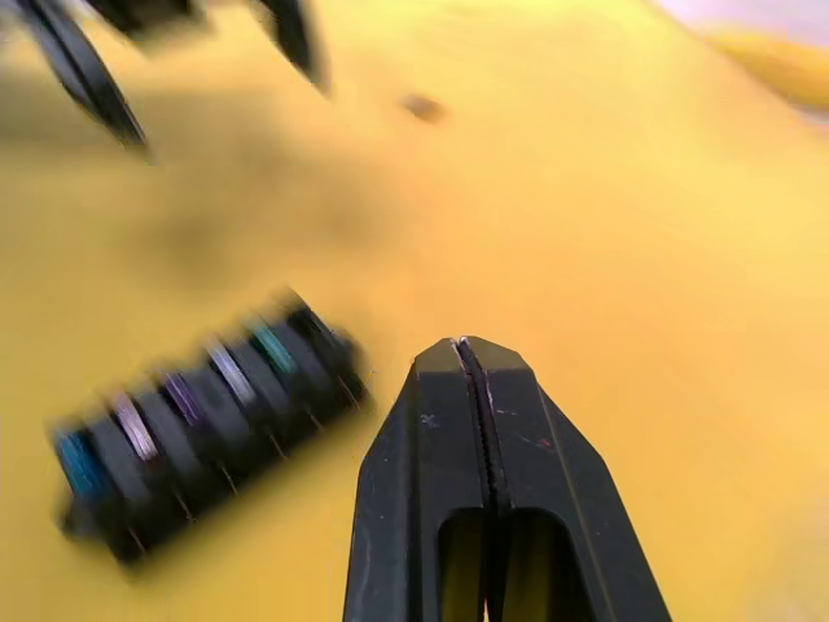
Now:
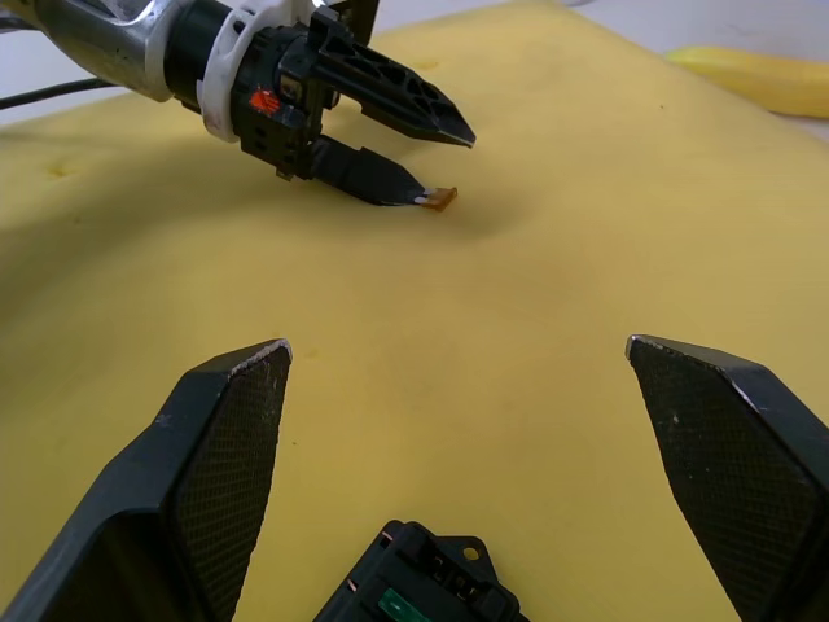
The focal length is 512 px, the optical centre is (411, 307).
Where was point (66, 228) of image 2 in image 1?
hidden
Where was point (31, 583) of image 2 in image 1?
on the gripper
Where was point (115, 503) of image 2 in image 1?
on the gripper
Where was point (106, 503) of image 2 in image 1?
on the gripper
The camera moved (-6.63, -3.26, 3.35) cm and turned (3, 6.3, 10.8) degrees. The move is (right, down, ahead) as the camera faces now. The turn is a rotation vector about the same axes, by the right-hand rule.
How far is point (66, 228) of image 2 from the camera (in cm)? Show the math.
In image 1: hidden, so can't triangulate
Estimated depth ≈ 25.6 cm
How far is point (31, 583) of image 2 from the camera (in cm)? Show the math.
In image 1: it moves with the camera, so can't triangulate
Estimated depth ≈ 5.1 cm
